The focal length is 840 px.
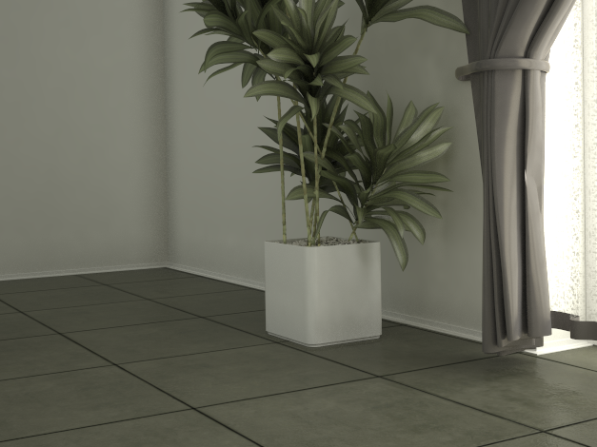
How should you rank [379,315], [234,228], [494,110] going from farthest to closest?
[234,228] > [379,315] > [494,110]

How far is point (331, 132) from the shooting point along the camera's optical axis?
321cm

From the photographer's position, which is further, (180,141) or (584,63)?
(180,141)

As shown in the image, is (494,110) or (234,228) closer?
(494,110)

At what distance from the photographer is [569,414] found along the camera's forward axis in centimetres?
219

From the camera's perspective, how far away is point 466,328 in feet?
10.3

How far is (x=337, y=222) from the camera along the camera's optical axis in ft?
12.5

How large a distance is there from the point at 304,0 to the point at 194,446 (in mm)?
1505

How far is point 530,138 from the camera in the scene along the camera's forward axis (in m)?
2.54

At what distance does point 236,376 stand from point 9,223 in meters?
2.75

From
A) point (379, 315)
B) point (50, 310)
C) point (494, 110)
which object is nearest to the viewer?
point (494, 110)

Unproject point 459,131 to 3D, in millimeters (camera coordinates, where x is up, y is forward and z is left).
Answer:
(339, 3126, -589)

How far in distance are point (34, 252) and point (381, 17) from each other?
2888 mm

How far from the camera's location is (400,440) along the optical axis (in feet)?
6.51

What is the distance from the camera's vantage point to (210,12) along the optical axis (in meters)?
2.81

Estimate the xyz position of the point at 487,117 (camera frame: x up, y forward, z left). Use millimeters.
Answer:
(317, 2540, -562)

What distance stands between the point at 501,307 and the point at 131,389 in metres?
1.11

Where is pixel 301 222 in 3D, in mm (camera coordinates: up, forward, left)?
(8, 4051, -12)

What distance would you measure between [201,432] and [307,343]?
98 centimetres

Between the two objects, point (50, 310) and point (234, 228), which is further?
point (234, 228)

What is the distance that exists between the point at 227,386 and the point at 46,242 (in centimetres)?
284

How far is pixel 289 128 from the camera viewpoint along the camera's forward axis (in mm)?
3406

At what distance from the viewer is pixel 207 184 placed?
4.88 meters
